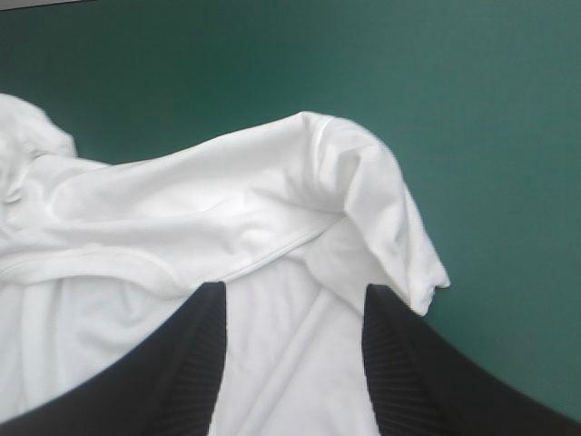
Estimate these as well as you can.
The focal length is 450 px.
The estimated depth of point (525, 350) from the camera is 29.2 centimeters.
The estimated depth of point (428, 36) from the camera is 35.0 centimeters.
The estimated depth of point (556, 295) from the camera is 29.3 centimeters.
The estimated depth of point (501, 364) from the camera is 29.4 centimeters.
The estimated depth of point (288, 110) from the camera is 37.3 centimeters.
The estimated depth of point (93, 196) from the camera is 39.4 centimeters.
